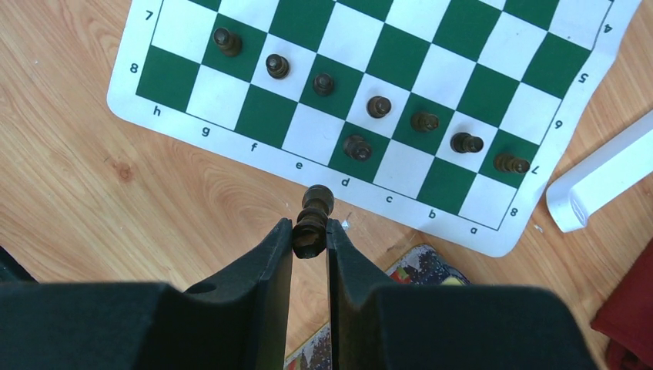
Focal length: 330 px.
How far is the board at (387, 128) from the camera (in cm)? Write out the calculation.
True size ≈ 32.2 cm
Endpoints: (148, 128), (574, 128)
Apparent size = 574 − 148 = 426 px
Distance from the camera = focal length × true size ÷ apparent size = 330 × 32.2 ÷ 426 = 24.9 cm
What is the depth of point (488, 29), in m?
0.24
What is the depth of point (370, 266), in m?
0.09
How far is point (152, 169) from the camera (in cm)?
24.9
